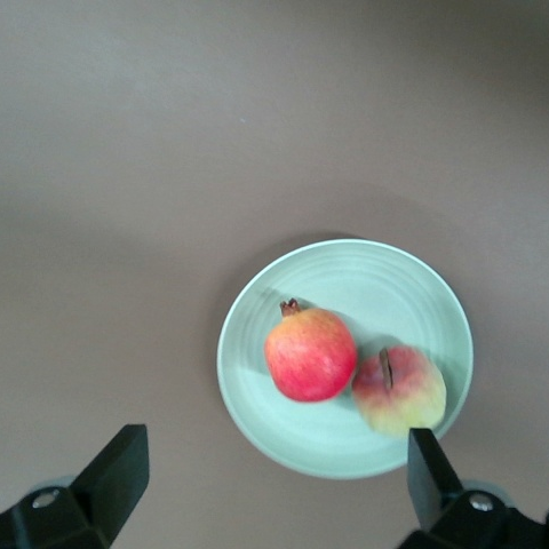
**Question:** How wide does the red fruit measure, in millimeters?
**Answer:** 76 mm.

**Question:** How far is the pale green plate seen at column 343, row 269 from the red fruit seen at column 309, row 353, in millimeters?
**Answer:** 87 mm.

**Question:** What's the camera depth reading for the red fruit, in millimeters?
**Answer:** 340 mm.

